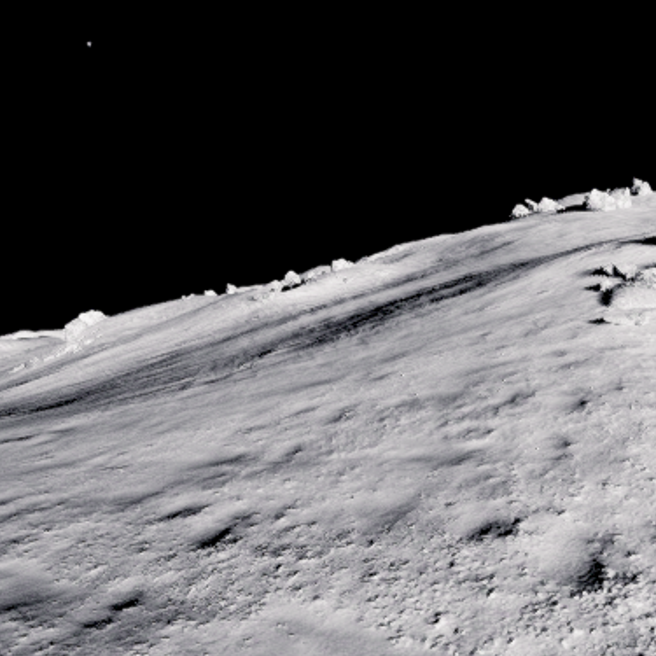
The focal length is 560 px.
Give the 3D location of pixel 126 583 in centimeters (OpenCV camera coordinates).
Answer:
(-229, 289, 627)

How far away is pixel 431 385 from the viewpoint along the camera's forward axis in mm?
11505

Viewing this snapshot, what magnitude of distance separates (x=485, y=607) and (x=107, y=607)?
3.76 m

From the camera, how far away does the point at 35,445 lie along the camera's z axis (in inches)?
548

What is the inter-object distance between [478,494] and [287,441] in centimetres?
399

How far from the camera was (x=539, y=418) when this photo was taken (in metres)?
8.88

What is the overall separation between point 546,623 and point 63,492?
792cm

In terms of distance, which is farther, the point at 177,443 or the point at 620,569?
the point at 177,443

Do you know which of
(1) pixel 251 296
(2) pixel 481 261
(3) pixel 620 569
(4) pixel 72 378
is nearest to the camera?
(3) pixel 620 569

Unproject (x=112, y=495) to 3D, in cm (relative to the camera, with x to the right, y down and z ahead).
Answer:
(-351, 273, 891)

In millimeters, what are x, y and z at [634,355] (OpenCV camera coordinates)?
(5538, 505, 10789)

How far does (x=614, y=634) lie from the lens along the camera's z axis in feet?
15.3

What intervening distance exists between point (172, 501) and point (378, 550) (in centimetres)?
355

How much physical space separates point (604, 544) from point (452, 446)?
2.97m

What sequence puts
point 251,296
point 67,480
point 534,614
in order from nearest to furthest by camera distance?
point 534,614, point 67,480, point 251,296

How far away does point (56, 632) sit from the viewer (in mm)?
5385

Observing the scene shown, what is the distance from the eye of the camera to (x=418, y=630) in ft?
16.3

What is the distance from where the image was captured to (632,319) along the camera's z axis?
12903mm

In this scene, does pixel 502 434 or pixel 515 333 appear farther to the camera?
pixel 515 333

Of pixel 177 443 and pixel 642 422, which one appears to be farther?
pixel 177 443

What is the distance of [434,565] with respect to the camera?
5.76 metres

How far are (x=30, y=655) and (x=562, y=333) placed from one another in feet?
38.5

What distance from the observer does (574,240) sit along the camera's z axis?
4443 cm
